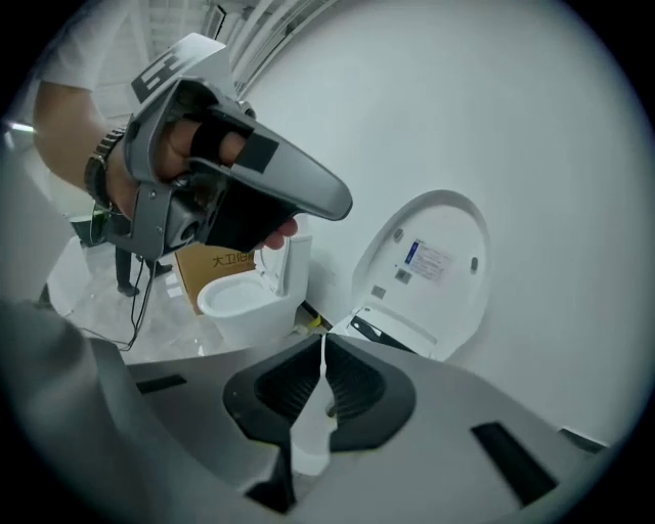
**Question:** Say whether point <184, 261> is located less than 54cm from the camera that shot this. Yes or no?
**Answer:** No

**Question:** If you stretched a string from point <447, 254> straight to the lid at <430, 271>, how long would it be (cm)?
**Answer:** About 8.1cm

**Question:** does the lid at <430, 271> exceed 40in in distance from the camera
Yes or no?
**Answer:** No

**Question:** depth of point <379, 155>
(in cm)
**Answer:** About 58.1cm

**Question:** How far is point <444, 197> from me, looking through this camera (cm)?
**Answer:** About 40.8cm

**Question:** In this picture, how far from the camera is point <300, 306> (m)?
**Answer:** About 1.286m

